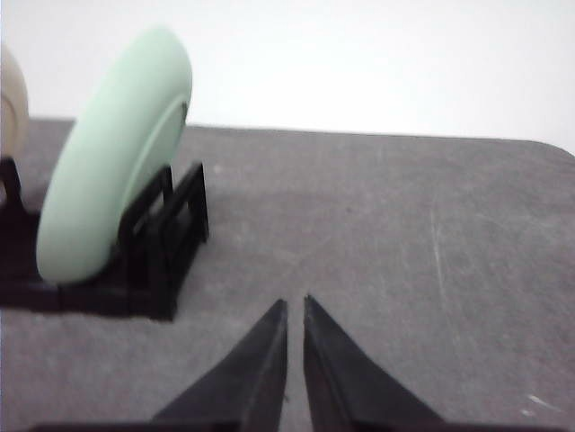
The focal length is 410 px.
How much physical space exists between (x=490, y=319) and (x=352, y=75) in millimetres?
474

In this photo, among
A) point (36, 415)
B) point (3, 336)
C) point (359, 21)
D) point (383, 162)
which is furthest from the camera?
point (359, 21)

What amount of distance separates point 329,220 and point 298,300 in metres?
0.134

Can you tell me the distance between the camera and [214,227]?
0.420m

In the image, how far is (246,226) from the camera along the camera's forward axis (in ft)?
1.393

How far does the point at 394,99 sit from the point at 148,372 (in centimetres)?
57.8

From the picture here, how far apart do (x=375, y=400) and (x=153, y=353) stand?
0.240 m

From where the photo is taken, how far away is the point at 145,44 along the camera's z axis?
246 mm

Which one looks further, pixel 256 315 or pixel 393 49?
pixel 393 49

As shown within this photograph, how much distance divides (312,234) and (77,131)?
0.249 metres

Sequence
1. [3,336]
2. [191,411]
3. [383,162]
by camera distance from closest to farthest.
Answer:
[191,411]
[3,336]
[383,162]

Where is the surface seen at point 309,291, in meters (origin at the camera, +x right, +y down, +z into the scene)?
(0.012, 0.063, 0.338)

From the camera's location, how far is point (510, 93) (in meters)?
0.674

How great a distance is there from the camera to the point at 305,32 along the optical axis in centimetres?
64.3

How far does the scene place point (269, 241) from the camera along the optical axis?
40.0cm

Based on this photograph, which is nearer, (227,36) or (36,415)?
(36,415)

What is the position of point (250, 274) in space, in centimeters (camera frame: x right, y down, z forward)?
(-3.9, 5.2, 35.4)

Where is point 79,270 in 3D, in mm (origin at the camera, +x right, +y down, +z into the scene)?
(-139, 36, 263)

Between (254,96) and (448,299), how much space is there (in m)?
0.486

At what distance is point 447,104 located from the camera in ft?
2.252

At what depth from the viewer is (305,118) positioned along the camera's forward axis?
0.705 m

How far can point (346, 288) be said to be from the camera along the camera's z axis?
0.342 m
